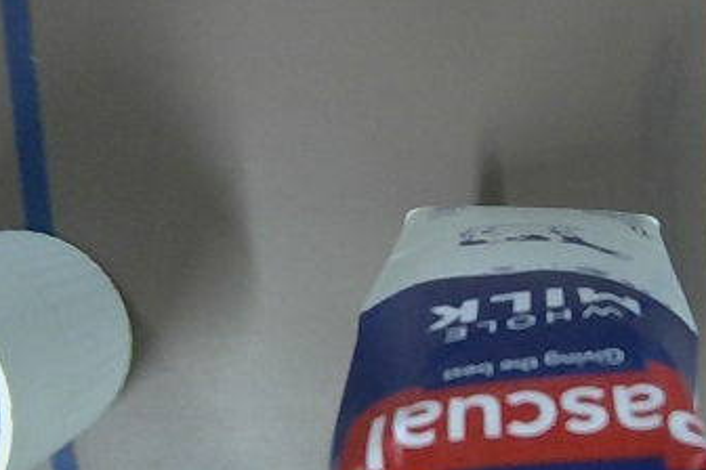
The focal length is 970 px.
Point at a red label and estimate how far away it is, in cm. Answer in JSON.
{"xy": [614, 416], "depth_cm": 15.0}
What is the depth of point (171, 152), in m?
0.338
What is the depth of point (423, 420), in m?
0.153
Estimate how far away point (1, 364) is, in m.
0.262
